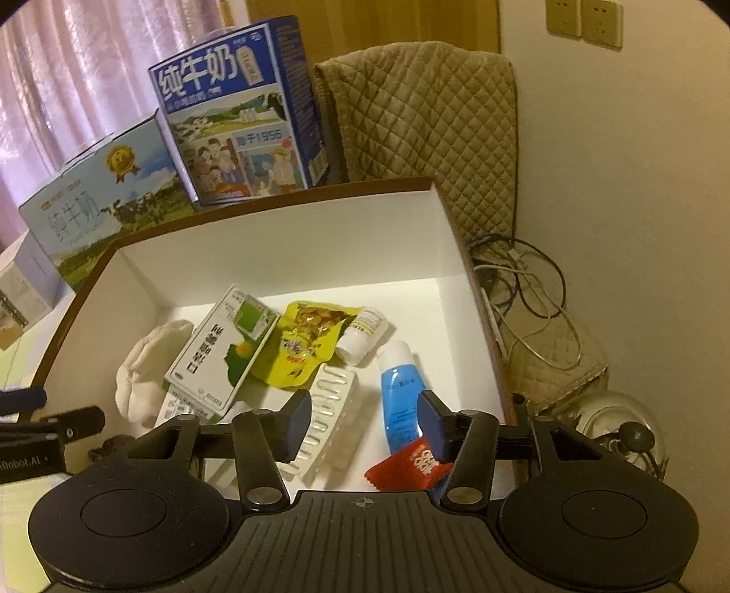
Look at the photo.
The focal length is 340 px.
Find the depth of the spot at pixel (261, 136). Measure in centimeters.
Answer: 42.8
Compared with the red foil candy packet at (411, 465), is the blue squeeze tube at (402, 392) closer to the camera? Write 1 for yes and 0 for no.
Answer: 0
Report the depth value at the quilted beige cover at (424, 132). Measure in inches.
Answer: 22.7
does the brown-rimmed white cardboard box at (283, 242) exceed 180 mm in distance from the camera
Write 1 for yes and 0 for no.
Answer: 1
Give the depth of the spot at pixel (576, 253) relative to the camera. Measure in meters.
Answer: 0.628
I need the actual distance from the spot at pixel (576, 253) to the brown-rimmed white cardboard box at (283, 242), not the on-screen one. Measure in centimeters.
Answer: 62.3
